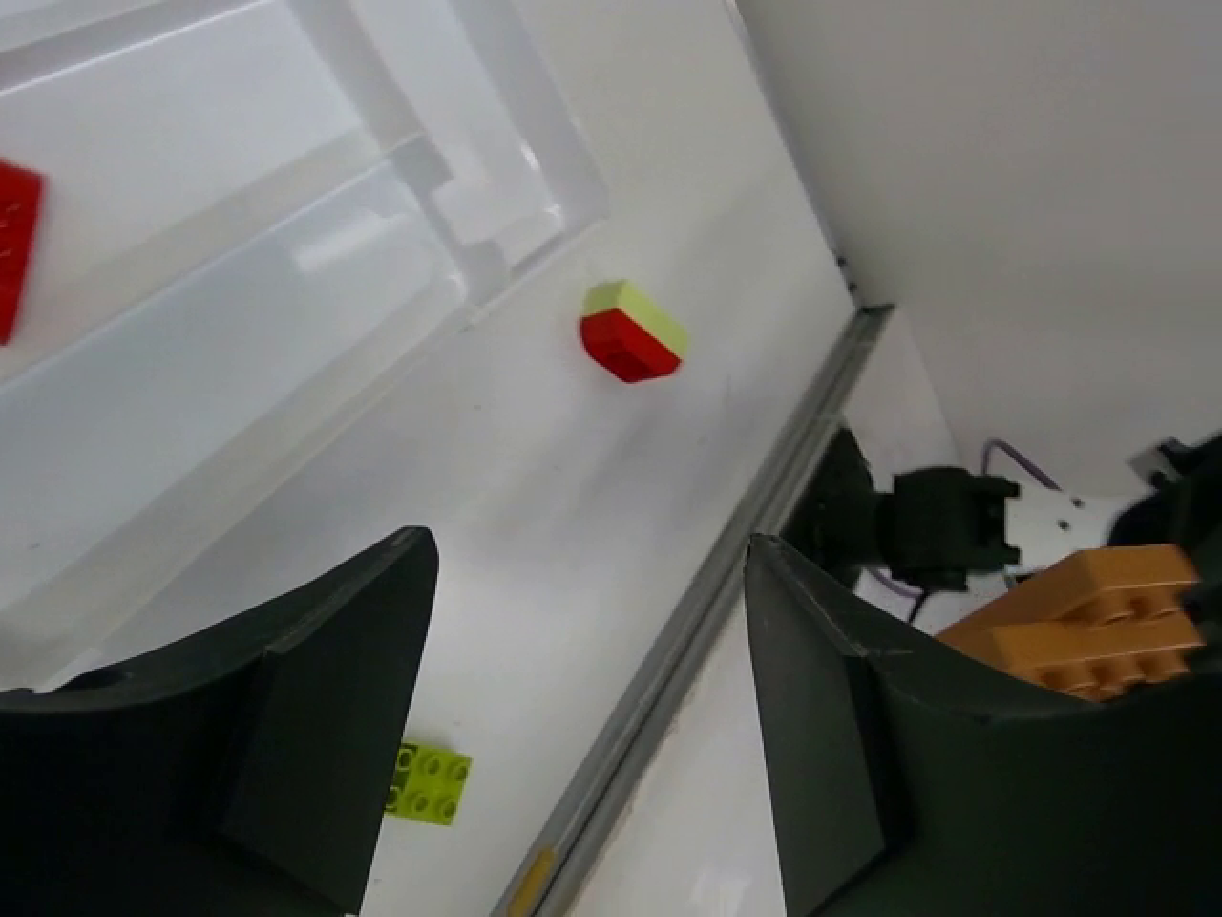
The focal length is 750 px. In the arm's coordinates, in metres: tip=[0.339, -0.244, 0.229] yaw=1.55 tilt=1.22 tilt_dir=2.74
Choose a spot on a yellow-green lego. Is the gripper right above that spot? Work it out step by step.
Yellow-green lego: pixel (430, 774)
Going straight down, the gripper lands at: (219, 568)
Gap right in the image ≈ 0.094 m
Gap up in the image ≈ -0.090 m
Image right, in the arm's axes = (cos(yaw), sin(yaw)) = (cos(1.55), sin(1.55)) = (0.021, 1.000)
Image up, in the arm's axes = (-sin(yaw), cos(yaw)) = (-1.000, 0.021)
Move = gap right × image right + gap up × image up = 0.094 × (0.021, 1.000) + (-0.090) × (-1.000, 0.021) = (0.092, 0.092) m
Goal = tip + move = (0.339, -0.244) + (0.092, 0.092) = (0.431, -0.152) m
Distance to move = √(0.092² + 0.092²) = 0.130 m
Lined up (within 0.02 m)? 0.130 ≥ 0.02, so no
